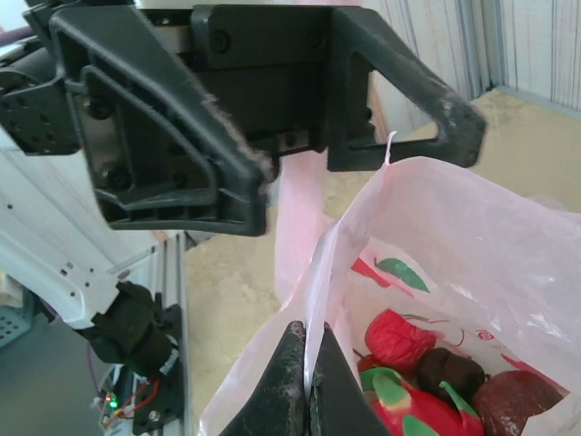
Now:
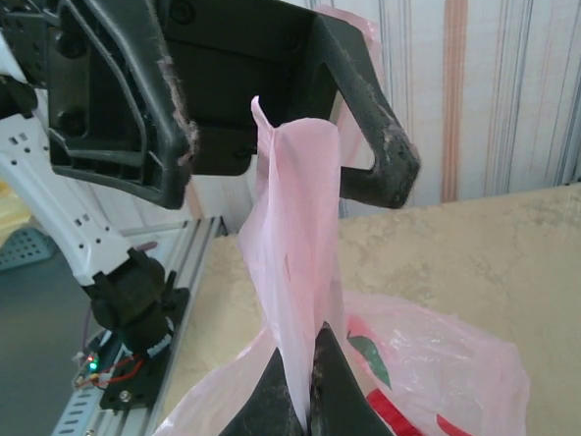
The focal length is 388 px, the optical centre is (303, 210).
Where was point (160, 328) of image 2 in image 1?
[164, 346]
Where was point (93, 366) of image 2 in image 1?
[114, 404]
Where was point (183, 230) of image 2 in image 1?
[153, 255]
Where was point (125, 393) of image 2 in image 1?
[153, 413]
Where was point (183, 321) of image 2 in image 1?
[183, 334]
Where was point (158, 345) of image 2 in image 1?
[168, 361]
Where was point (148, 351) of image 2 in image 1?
[161, 369]
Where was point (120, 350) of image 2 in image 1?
[134, 379]
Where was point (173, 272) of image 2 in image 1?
[158, 294]
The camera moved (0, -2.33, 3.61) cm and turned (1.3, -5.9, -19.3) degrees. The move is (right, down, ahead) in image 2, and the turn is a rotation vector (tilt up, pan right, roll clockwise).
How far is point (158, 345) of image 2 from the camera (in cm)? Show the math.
Same point in image 1: (168, 361)
Lens distortion: small
Corrected for the turn = (168, 361) rotated by (-1.3, 5.9, 19.3) degrees = (168, 320)
Parallax in y = 320 − 345 = -25 px
Pixels from centre = 320 − 210 = 110 px
Depth = (focal length × move down − pixels from centre × move ahead) / parallax = (388 × (-2.33) − 110 × 3.61) / (-25) = (-904.04 − 397.1) / (-25) = -1301.14 / (-25) = 52.0 cm
